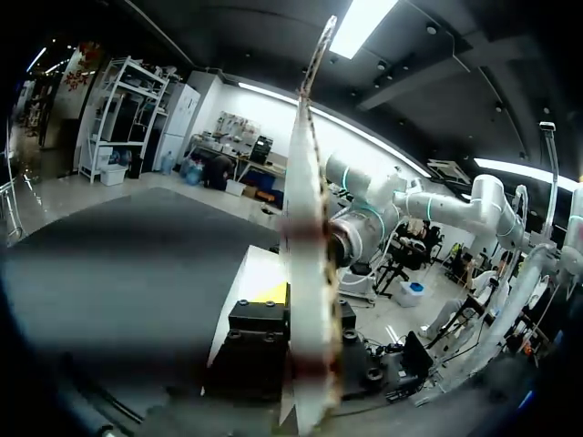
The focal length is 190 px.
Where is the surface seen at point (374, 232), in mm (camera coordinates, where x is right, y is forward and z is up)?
(168, 369, -39)

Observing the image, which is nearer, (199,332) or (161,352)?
(161,352)

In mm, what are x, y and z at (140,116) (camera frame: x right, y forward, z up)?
(-2771, 2330, 1778)

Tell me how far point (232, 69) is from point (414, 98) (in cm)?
418.8

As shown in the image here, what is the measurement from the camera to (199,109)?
3.681 metres

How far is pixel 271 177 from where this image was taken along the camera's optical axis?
4.404 meters

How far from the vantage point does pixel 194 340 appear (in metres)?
0.191

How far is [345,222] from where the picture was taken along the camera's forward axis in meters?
0.351

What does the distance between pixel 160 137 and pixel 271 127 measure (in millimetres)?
2688

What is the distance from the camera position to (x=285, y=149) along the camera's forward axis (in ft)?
15.189

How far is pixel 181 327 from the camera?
20.1cm

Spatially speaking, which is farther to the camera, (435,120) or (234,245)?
(435,120)

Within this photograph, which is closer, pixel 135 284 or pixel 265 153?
pixel 135 284

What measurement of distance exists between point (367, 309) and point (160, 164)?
167.68 inches

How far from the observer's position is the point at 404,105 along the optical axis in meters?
3.131

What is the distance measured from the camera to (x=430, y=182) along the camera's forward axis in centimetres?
493.2

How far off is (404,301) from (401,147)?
4.056 metres

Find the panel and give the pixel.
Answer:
[305,210]
